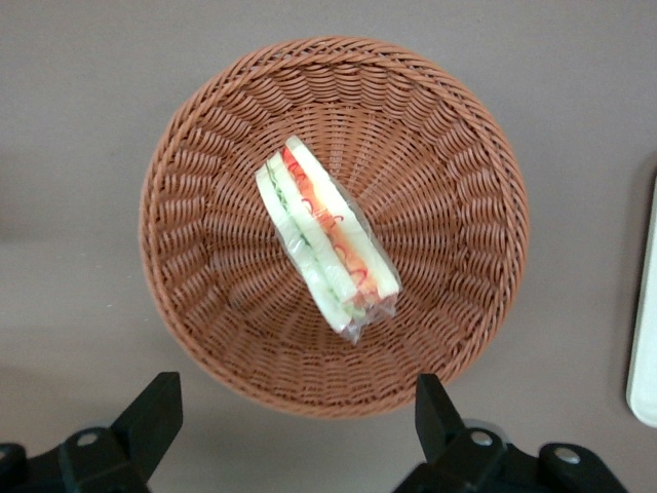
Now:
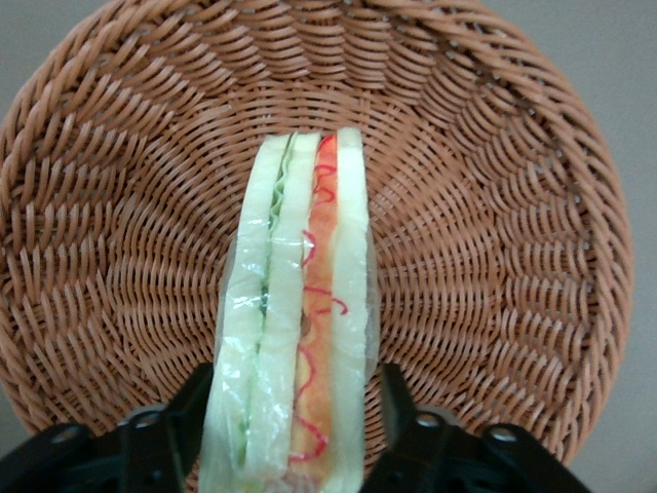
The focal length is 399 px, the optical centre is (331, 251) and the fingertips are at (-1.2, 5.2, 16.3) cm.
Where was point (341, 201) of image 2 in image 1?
[308, 174]
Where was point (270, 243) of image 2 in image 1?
[291, 216]
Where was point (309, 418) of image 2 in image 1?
[354, 267]
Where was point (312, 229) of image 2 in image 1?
[304, 196]
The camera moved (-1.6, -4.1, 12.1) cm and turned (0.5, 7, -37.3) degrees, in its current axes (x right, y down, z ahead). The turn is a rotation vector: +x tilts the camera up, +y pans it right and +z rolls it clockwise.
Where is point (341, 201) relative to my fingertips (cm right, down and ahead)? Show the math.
In image 1: (308, 174)
Lens distortion: small
Corrected for the turn = (308, 174) rotated by (-0.5, -7, 37.3) degrees = (313, 163)
Parallax in y = 163 - 201 = -38 px
Pixels from centre = 163 - 251 = -88 px
Depth = (focal length · move down - pixels from centre · move ahead) / parallax = (399 · (-4.1) - (-88) · 12.1) / (-38) = (-1635.9 - (-1064.8)) / (-38) = -571.1 / (-38) = 15.0 cm
Right of the camera = (x - centre x) · depth / focal length = (341 - 331) · 15.0 / 399 = 0.4 cm
Down from the camera = (y - centre y) · depth / focal length = (201 - 251) · 15.0 / 399 = -1.9 cm
From the fingertips = (right, down, depth) - fingertips = (0.4, -1.9, 15.0) - (-1.2, 5.2, 16.3) = (1.6, -7.1, -1.3) cm
If I closed now, would that point be between the fingertips? no
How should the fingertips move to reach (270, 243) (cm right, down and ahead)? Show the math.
In image 1: (291, 216)
Lens distortion: small
Corrected for the turn = (291, 216) rotated by (-0.5, -7, 37.3) degrees = (273, 186)
Parallax in y = 186 - 243 = -57 px
Pixels from centre = 186 - 251 = -65 px
Depth = (focal length · move down - pixels from centre · move ahead) / parallax = (399 · (-4.1) - (-65) · 12.1) / (-57) = (-1635.9 - (-786.5)) / (-57) = -849.4 / (-57) = 14.9 cm
Right of the camera = (x - centre x) · depth / focal length = (270 - 331) · 14.9 / 399 = -2.3 cm
Down from the camera = (y - centre y) · depth / focal length = (243 - 251) · 14.9 / 399 = -0.3 cm
From the fingertips = (right, down, depth) - fingertips = (-2.3, -0.3, 14.9) - (-1.2, 5.2, 16.3) = (-1.1, -5.5, -1.4) cm
If I closed now, would that point be between the fingertips? no
